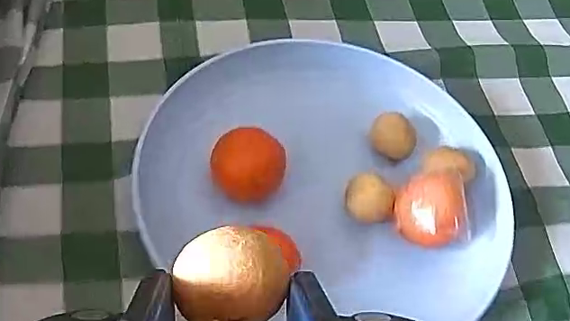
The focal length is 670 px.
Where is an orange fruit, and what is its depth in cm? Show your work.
Pixel: (250, 160)
Endpoints: (220, 136), (274, 191)
Apparent size = sqrt((274 - 220)**2 + (191 - 136)**2) = 77 px
Physical size ~ 3.8 cm
Distance = focal length * physical size / apparent size = 670 * 3.8 / 77 = 33.1 cm
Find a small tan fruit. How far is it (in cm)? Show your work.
Pixel: (230, 273)
Endpoints: (172, 282), (289, 272)
Apparent size = sqrt((289 - 172)**2 + (282 - 272)**2) = 117 px
Physical size ~ 2.4 cm
Distance = focal length * physical size / apparent size = 670 * 2.4 / 117 = 13.7 cm
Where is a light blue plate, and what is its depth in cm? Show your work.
Pixel: (315, 95)
Endpoints: (145, 126), (512, 224)
Apparent size = sqrt((512 - 145)**2 + (224 - 126)**2) = 380 px
Physical size ~ 19.9 cm
Distance = focal length * physical size / apparent size = 670 * 19.9 / 380 = 35.1 cm
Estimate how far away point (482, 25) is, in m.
0.462
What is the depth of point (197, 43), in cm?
41.7
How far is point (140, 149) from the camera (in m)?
0.330
